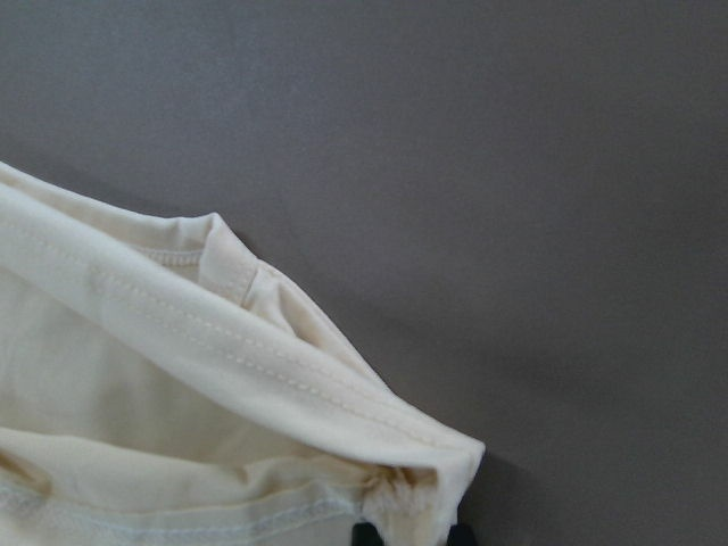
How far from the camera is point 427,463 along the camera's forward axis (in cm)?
14.8

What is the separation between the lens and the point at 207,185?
0.598 feet

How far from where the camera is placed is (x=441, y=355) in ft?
0.535

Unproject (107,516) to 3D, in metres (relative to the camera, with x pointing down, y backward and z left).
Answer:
(0.083, -0.177, 0.087)

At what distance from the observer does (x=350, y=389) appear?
6.25 inches

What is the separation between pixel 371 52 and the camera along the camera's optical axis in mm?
176

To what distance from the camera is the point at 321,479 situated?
158mm

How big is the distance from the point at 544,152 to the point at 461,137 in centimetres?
2.6

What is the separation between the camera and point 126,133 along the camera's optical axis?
191 millimetres

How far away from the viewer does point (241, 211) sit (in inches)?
7.05

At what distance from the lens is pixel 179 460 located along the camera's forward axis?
174 millimetres

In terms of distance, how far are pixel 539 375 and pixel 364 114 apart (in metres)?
0.100

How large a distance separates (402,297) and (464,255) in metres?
0.024

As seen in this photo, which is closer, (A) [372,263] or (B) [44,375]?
(A) [372,263]

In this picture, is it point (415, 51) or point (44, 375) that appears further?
point (44, 375)

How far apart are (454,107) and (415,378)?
0.285ft

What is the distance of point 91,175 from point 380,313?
0.118m

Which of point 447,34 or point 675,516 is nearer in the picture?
point 675,516

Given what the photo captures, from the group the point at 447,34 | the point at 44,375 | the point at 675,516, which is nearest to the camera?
the point at 675,516

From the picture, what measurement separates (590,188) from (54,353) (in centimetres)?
19.3

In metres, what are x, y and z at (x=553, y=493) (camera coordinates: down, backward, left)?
(0.065, -0.154, -0.055)

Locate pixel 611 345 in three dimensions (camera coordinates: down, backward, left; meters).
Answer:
(0.022, -0.154, -0.072)

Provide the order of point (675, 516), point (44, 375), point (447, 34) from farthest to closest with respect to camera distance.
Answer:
point (44, 375)
point (447, 34)
point (675, 516)
